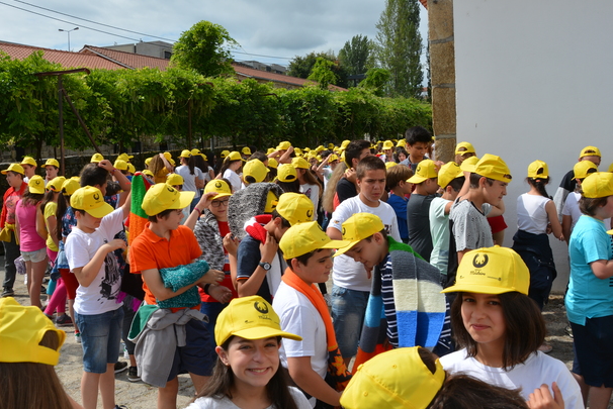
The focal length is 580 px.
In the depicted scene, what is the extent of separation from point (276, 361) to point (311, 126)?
18.8 metres

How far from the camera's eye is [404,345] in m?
3.10

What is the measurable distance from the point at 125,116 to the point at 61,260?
956 centimetres

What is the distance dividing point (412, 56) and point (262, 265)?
6305cm

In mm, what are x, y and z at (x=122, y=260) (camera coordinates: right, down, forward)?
(-1375, 416, 4253)

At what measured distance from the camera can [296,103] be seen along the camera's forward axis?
20428 mm

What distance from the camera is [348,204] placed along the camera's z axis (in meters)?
4.59

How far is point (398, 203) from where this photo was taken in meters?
5.95

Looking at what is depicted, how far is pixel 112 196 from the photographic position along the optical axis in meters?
6.61

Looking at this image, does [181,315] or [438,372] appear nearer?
[438,372]

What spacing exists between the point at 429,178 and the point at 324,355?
9.51ft

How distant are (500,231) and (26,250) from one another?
5.24 m

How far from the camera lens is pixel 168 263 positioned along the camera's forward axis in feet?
11.8

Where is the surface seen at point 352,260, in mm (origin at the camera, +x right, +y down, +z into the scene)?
(308, 374, 3928)

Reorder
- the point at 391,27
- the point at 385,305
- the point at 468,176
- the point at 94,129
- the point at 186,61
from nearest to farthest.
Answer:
the point at 385,305 < the point at 468,176 < the point at 94,129 < the point at 186,61 < the point at 391,27

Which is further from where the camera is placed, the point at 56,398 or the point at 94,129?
the point at 94,129

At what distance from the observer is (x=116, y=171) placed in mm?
5223

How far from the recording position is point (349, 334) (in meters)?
3.89

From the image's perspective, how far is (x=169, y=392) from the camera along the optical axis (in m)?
3.53

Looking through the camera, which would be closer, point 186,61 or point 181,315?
point 181,315

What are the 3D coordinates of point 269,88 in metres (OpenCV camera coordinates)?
(-1.24, -3.88, 19.04)

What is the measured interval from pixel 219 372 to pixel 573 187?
5.62 meters

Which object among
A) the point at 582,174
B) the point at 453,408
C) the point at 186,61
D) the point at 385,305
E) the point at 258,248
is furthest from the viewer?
the point at 186,61
